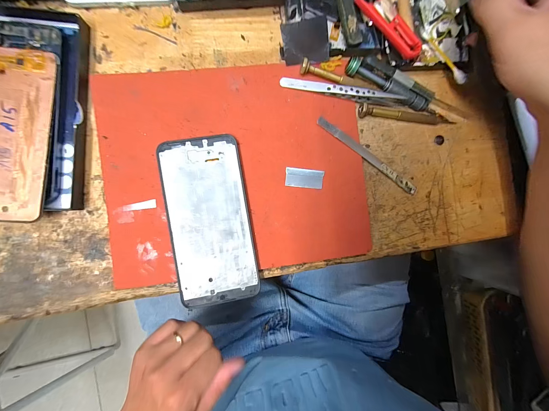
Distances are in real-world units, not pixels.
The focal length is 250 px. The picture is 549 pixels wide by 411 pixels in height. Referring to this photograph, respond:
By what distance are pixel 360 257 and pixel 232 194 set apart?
0.150 metres

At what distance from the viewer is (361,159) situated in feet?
0.841

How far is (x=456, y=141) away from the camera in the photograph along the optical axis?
272 mm

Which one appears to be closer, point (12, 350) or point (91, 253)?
point (91, 253)

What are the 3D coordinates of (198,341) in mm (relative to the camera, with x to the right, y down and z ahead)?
(-80, 143, 259)

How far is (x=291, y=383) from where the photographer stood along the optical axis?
0.294m

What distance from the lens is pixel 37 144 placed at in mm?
216

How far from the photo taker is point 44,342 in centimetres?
84.4

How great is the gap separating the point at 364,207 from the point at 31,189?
1.011 feet

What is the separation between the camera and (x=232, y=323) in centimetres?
41.7

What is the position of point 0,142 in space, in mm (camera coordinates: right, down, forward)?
(-236, -54, 212)

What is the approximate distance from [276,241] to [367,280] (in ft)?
0.647

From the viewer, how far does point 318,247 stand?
25.4 cm

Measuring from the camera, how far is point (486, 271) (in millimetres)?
399

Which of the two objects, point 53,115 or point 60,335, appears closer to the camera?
point 53,115

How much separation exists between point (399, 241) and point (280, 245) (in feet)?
0.430

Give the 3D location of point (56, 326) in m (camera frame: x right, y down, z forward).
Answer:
(-0.749, 0.415, 0.848)

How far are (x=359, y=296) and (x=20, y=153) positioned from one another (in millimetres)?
423

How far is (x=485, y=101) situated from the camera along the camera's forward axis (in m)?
0.274

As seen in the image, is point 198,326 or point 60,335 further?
point 60,335

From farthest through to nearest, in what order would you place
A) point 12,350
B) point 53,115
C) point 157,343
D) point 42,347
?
point 42,347 → point 12,350 → point 157,343 → point 53,115

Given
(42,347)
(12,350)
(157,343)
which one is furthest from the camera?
(42,347)

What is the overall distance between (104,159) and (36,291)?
0.137 meters
